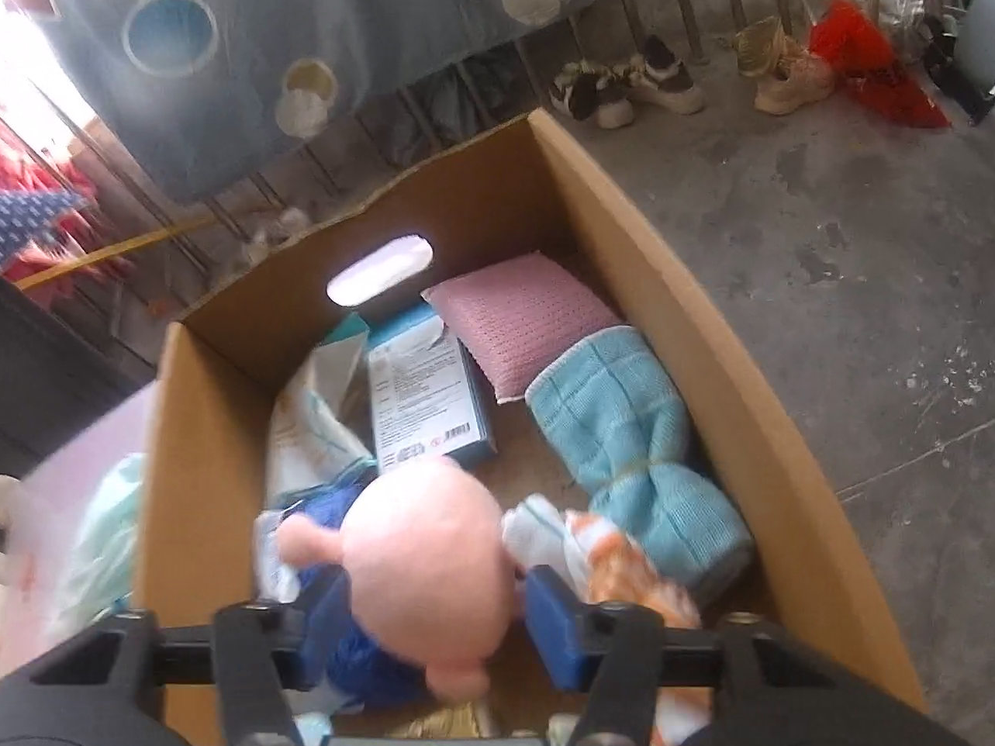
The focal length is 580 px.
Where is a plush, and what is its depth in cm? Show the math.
Location: (419, 548)
Edges: (364, 630), (487, 490)
Apparent size = √((487 − 364)² + (630 − 490)²) = 186 px
True size ≈ 8.4 cm
Depth = focal length × true size ÷ apparent size = 580 × 8.4 ÷ 186 = 26.2 cm
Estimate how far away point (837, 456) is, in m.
0.644
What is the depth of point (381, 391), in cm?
37.3
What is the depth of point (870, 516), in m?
0.586
